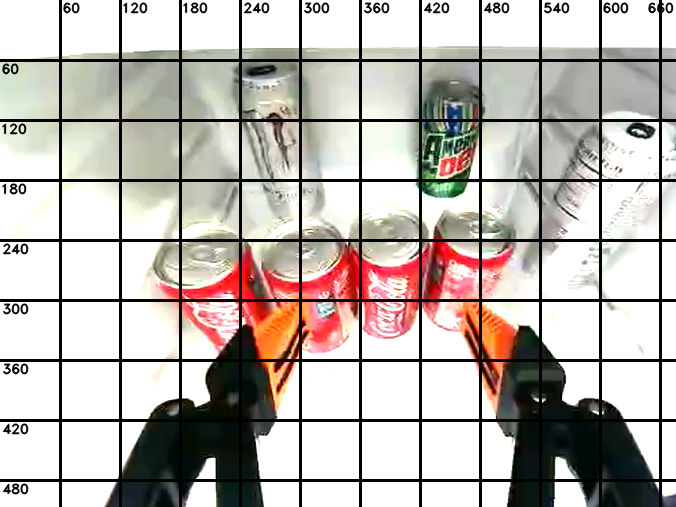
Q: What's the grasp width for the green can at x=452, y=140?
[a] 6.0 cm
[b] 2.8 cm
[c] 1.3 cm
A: a
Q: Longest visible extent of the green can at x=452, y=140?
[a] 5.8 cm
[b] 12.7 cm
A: b
